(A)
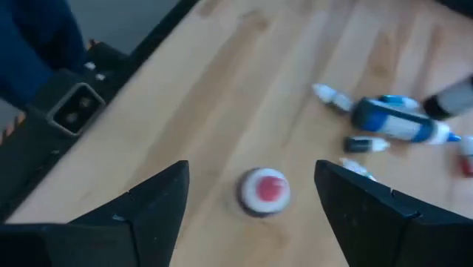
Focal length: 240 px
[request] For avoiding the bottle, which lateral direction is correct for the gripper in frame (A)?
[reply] Left
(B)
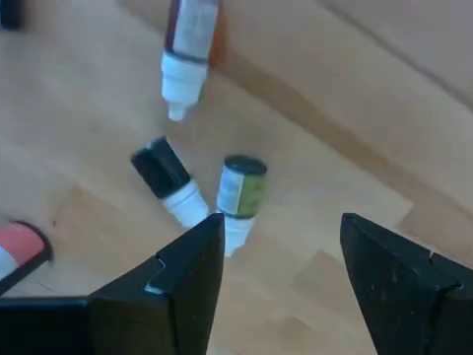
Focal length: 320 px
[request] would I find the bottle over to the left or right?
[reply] Left
